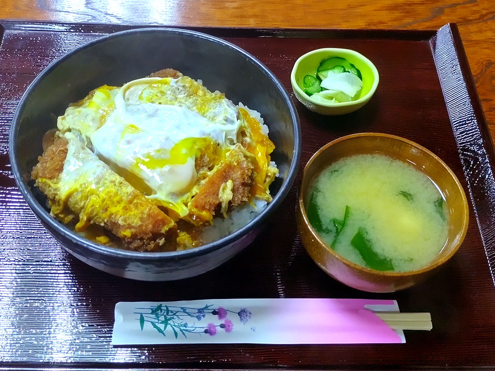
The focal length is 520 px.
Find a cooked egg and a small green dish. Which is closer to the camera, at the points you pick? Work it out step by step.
Cooked egg: pixel (157, 131), depth ≈ 31.9 cm
Small green dish: pixel (313, 64), depth ≈ 41.3 cm
Depths: 31.9 < 41.3
Answer: cooked egg
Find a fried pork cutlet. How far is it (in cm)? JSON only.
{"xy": [98, 196], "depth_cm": 29.6}
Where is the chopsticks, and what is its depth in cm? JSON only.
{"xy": [406, 320], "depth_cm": 30.6}
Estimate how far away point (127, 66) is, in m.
0.369
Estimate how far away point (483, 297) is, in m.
0.321
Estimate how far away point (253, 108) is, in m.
0.376
